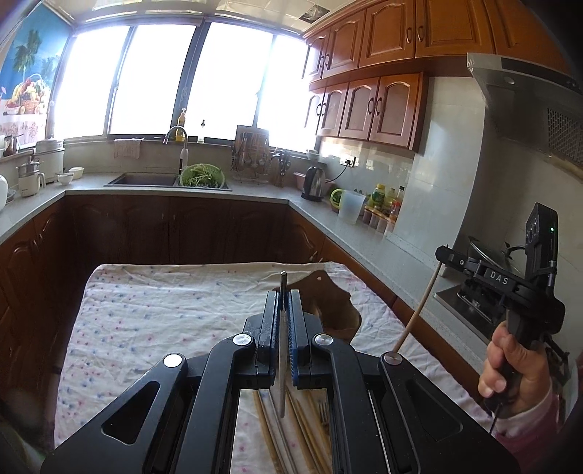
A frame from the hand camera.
From the camera's point of view, is the cloth-covered table at pixel column 153, row 310 or the sink at pixel column 146, row 179 farther away? Return JSON.
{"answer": "sink"}
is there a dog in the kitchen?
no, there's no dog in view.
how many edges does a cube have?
twelve
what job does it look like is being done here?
sorting long thin utensils into a holder
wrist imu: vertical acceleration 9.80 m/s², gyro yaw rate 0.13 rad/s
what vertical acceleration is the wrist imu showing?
9.80 m/s²
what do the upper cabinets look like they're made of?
brown wood
